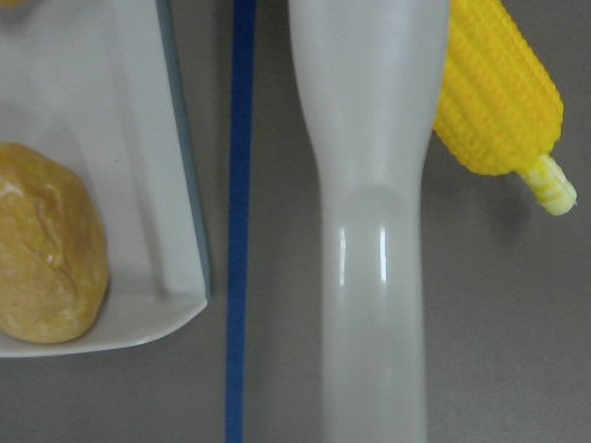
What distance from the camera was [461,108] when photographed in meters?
0.208

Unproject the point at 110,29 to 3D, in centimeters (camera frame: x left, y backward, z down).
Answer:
(8.6, -25.6, -8.9)

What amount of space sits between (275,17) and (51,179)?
0.123 meters

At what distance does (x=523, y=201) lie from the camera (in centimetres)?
26.5

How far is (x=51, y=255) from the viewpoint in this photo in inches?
9.45

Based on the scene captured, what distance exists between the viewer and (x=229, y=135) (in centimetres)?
26.9

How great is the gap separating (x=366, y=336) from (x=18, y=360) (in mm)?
276

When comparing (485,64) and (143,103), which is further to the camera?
(143,103)

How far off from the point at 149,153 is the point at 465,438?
0.232 meters

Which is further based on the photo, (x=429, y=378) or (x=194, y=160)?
(x=429, y=378)

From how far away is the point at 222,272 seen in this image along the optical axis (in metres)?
0.293

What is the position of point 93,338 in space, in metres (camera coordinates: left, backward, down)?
(0.097, -0.272, 0.057)

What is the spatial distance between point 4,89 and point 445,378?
0.886ft

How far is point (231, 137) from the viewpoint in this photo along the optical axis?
0.270 m

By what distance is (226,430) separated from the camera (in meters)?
0.325

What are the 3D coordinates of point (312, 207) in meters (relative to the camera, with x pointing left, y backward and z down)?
(-0.009, -0.277, -0.007)

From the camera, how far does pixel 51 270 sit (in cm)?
24.1

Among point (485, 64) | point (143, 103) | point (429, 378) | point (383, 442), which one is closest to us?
point (383, 442)

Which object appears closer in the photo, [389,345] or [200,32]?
[389,345]

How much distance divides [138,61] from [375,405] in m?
0.205

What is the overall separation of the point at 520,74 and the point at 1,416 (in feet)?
1.106

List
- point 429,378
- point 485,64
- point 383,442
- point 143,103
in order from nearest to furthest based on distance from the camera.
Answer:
point 383,442, point 485,64, point 143,103, point 429,378

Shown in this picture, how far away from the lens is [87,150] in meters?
0.277
